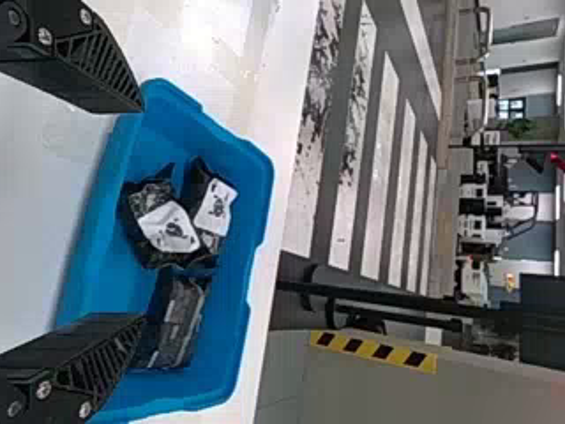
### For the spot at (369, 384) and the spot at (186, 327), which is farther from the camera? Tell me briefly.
The spot at (369, 384), by depth.

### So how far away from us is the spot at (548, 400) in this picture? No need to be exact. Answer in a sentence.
The depth is 189 cm.

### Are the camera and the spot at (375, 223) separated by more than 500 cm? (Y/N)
N

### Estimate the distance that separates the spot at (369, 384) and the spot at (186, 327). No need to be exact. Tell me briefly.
Close to 213 cm.

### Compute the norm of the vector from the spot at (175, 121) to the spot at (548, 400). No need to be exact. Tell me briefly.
Straight line: 229 cm.

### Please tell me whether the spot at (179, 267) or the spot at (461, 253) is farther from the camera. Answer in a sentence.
The spot at (461, 253) sits farther back.

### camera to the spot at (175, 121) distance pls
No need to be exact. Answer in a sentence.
That's 42 cm.

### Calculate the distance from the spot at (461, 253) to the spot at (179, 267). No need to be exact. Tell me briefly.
Close to 968 cm.

